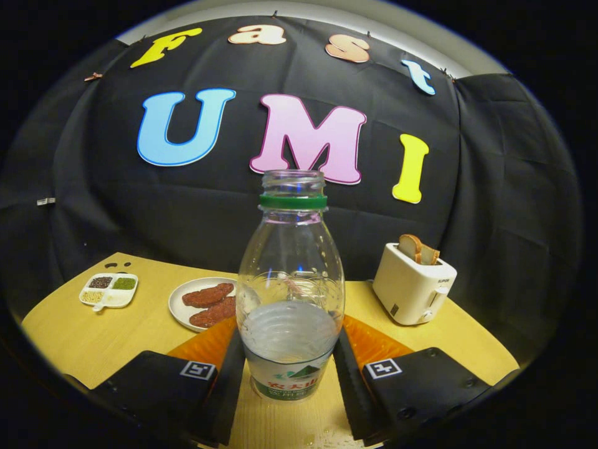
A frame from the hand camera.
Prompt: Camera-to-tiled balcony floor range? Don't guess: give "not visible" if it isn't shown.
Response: not visible

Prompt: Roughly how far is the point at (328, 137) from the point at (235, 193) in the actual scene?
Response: 34.0 centimeters.

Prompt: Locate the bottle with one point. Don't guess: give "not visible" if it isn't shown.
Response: (289, 293)

